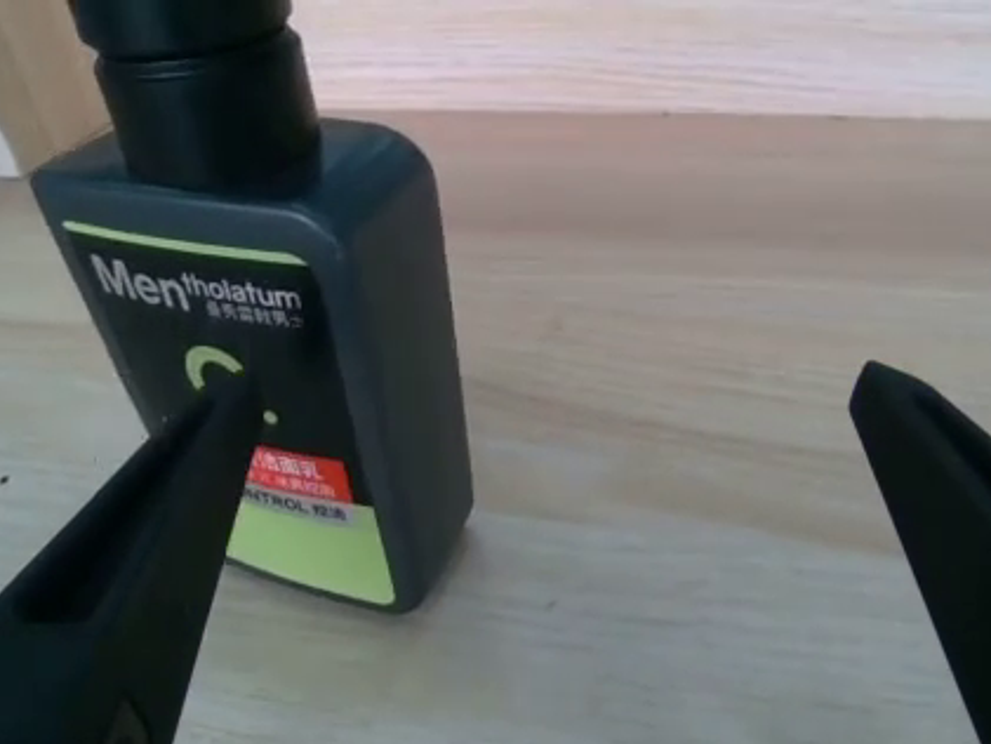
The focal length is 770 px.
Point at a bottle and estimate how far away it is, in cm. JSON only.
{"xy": [243, 213], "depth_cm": 11.5}
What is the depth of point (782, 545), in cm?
18.6
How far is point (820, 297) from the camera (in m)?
0.265
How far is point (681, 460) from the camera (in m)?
0.210
